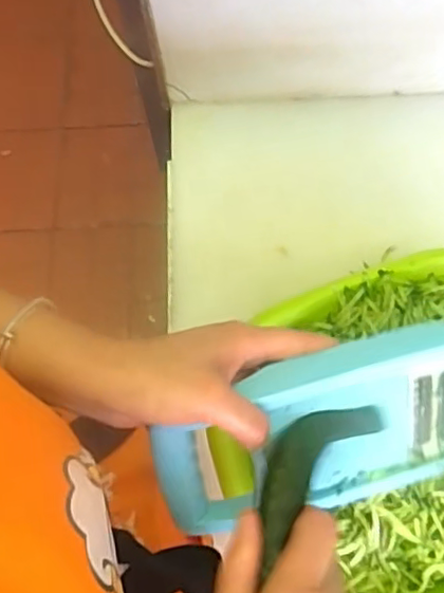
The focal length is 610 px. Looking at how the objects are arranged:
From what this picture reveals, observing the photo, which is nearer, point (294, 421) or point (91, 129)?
point (294, 421)

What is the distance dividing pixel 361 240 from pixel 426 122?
17.1 cm

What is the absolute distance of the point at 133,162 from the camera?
1.52 m

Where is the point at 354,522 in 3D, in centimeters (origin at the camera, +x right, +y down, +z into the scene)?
(10.1, 16.4, 48.6)

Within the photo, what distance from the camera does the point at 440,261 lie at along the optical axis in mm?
548

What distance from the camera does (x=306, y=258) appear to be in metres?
0.66

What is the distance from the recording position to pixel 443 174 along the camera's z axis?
0.66 meters

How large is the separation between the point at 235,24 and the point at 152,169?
91.2cm

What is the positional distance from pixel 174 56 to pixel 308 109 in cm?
17.8

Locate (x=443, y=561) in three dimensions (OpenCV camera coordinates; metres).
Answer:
(0.165, 0.190, 0.482)

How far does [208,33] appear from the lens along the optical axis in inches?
24.44

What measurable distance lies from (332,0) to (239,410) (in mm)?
438

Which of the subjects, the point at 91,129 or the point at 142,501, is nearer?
the point at 142,501

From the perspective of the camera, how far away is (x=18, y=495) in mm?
253

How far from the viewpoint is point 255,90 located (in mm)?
710

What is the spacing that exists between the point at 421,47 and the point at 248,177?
0.796 feet

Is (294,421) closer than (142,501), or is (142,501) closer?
(294,421)

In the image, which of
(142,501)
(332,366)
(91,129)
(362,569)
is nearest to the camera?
(332,366)

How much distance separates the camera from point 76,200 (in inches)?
60.74

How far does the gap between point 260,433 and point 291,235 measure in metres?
0.35

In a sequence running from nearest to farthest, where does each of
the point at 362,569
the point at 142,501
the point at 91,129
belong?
the point at 142,501
the point at 362,569
the point at 91,129

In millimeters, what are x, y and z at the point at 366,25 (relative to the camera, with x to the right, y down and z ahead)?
(155, -290, 610)

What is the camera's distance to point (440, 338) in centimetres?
38.2
